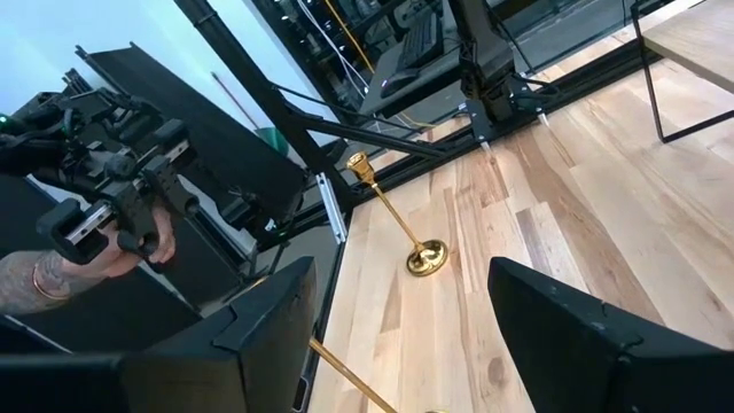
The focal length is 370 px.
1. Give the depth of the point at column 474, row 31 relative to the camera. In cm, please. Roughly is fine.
About 58 cm.
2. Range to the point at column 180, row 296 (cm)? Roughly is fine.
The camera is 282 cm from the point at column 180, row 296.
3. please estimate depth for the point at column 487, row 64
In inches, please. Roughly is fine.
Close to 24 in.
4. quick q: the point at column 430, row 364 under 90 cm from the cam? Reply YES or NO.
YES
